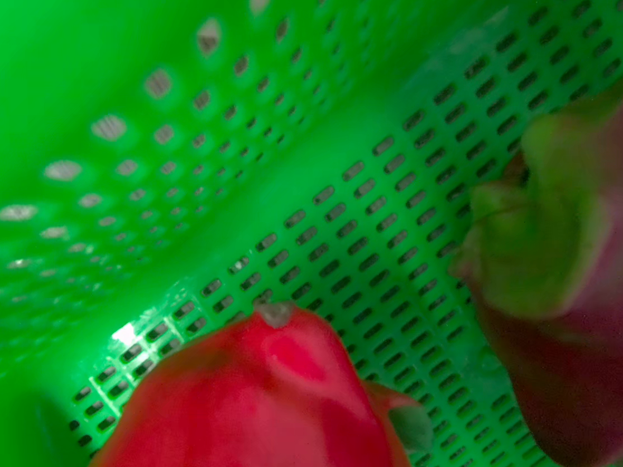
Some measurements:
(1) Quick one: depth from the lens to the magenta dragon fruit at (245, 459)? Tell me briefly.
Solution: The depth of the magenta dragon fruit at (245, 459) is 0.06m.
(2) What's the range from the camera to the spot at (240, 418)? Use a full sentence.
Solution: The image puts the spot at (240, 418) at a depth of 0.06m.
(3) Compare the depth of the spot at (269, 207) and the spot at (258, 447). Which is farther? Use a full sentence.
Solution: Depth comparison of the spot at (269, 207) and the spot at (258, 447): the farther is the spot at (269, 207).
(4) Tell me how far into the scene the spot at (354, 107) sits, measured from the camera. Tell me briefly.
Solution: The spot at (354, 107) lies at roughly 0.12m from the camera.
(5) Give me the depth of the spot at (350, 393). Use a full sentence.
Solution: The distance from the camera to the spot at (350, 393) is 0.08m.
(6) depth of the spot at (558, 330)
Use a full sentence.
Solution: Judging by eye, the spot at (558, 330) is 0.07m from the camera.
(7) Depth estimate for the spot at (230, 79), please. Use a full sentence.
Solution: The camera sees the spot at (230, 79) at a depth of 0.06m.
